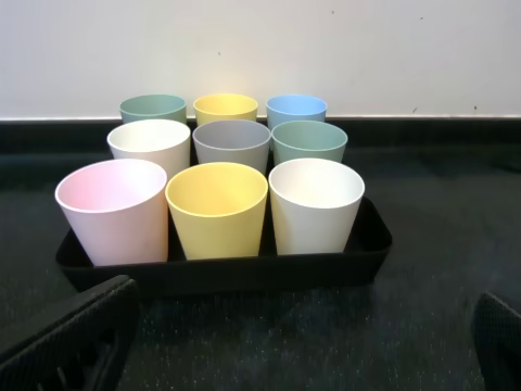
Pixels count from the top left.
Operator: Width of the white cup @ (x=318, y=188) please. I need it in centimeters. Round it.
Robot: 6 cm
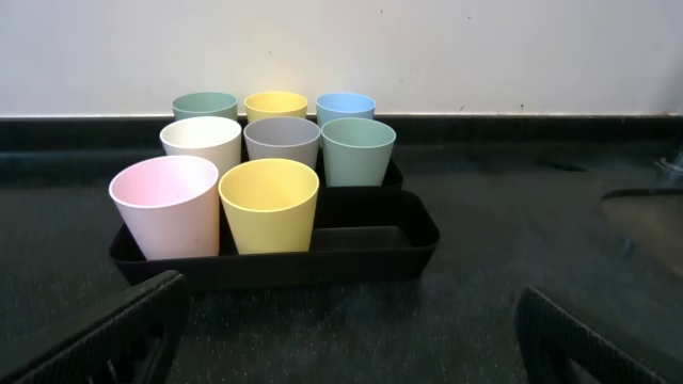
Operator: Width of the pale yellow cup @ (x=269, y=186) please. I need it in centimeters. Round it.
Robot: 6 cm
